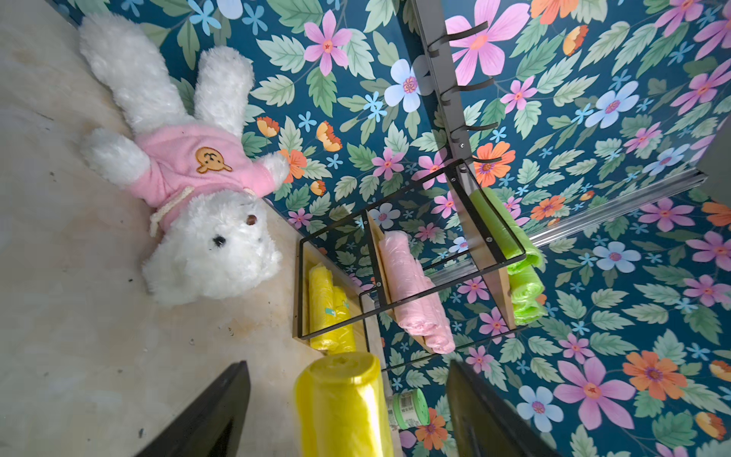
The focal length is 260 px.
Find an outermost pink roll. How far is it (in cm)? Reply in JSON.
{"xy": [417, 319], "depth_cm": 38.0}
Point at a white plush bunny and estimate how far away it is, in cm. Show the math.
Position in the image: (184, 165)
Edges: (134, 24), (237, 294)
Span in pixels = √((237 − 134)² + (294 − 24)²) = 289 px
Physical span ≈ 30.8 cm
Distance from the camera = focal length × physical span ÷ span in pixels = 260 × 30.8 ÷ 289 = 27.7 cm
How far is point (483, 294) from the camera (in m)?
0.818
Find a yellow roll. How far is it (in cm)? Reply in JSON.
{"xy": [321, 277], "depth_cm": 50.8}
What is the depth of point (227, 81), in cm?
34.4
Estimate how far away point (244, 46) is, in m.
0.383
